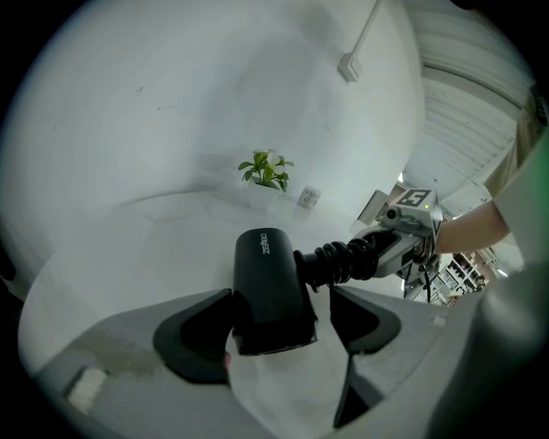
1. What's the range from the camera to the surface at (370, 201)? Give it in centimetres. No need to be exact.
114 cm.
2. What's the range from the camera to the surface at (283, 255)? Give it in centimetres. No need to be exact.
11 cm.
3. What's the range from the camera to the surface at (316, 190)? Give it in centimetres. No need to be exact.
49 cm.
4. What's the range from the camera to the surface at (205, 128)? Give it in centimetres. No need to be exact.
25 cm.
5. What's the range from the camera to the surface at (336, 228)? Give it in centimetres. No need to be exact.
47 cm.
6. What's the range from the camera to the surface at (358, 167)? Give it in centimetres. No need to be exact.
69 cm.
